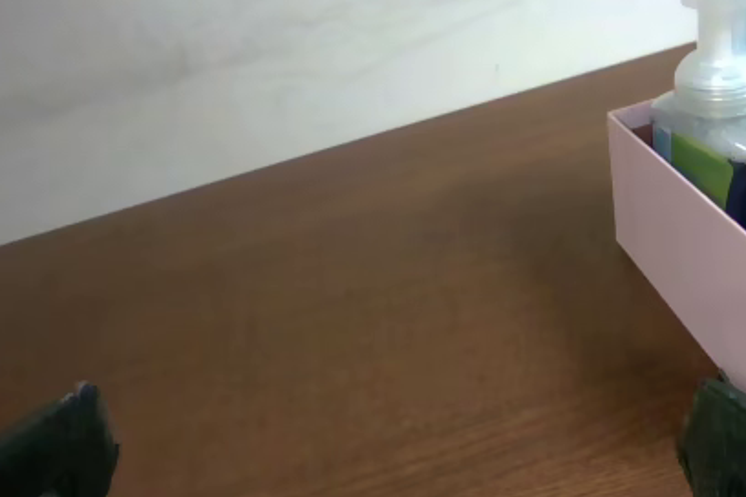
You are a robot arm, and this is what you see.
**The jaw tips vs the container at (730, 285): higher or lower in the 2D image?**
The jaw tips are lower in the 2D image.

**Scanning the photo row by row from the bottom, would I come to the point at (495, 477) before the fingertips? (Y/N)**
Y.

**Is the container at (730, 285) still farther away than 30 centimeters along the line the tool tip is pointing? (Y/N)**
N

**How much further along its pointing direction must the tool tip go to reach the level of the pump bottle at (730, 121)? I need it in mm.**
About 188 millimeters along the axis.

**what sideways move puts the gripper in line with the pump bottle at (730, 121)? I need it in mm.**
150 millimeters right or so.

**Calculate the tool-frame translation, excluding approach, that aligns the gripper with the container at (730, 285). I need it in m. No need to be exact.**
You'd move 0.14 meters right and 0.07 meters down.

